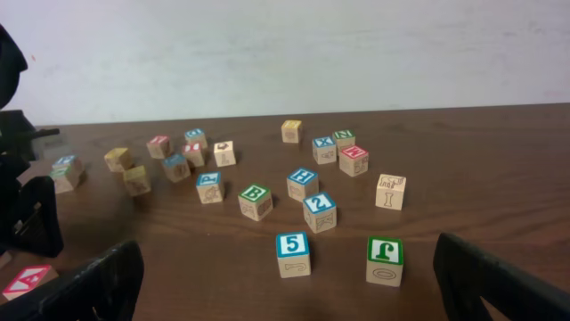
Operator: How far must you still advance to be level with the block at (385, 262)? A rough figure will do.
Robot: Around 118 millimeters.
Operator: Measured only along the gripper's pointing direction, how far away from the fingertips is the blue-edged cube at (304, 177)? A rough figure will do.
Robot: Around 249 millimeters.
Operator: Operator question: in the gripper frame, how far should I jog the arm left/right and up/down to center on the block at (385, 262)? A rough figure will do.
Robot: Right by 88 millimeters, down by 114 millimeters.
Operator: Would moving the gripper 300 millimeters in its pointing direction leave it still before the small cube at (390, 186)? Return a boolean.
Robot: False
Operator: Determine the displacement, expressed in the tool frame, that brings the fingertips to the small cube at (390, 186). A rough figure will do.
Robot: Right by 123 millimeters, down by 96 millimeters, forward by 218 millimeters.
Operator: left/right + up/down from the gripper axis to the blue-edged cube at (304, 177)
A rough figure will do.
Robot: Right by 26 millimeters, down by 102 millimeters.
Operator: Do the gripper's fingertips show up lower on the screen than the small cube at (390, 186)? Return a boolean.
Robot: True.
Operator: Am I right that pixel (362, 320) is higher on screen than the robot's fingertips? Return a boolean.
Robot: False.
